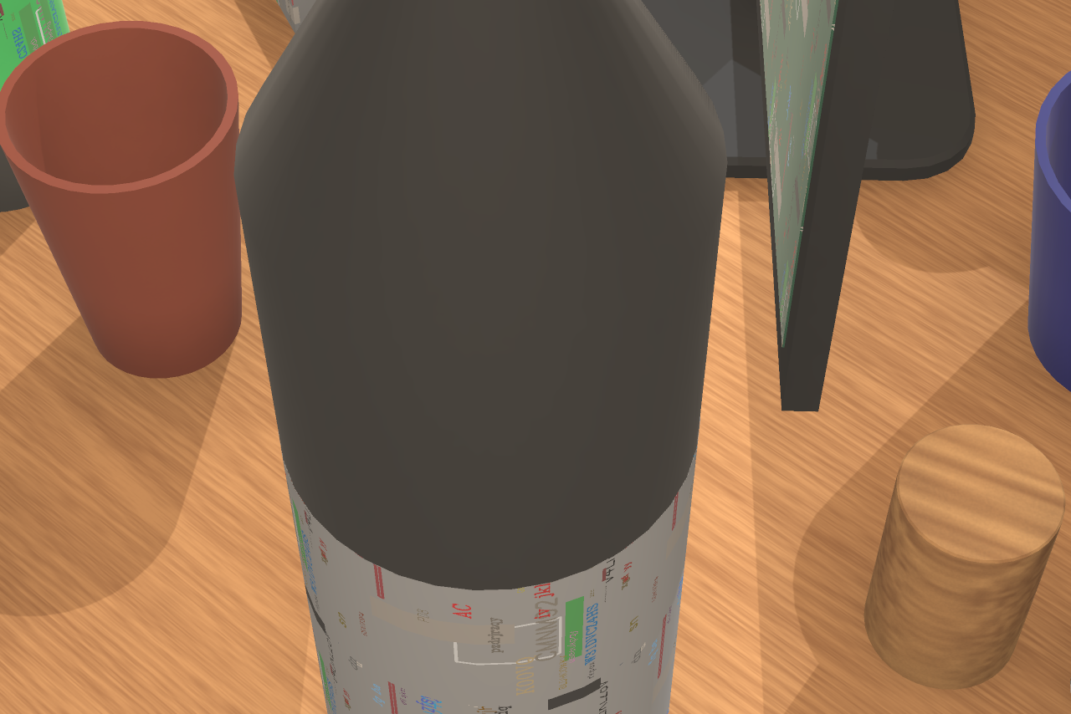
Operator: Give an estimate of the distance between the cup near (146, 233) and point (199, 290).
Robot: 3.8 cm
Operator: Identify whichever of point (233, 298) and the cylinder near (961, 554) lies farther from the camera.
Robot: point (233, 298)
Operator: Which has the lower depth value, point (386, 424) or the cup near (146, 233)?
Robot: point (386, 424)
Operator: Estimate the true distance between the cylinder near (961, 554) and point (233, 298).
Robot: 23.7 cm
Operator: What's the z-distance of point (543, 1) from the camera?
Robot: 31.2 cm
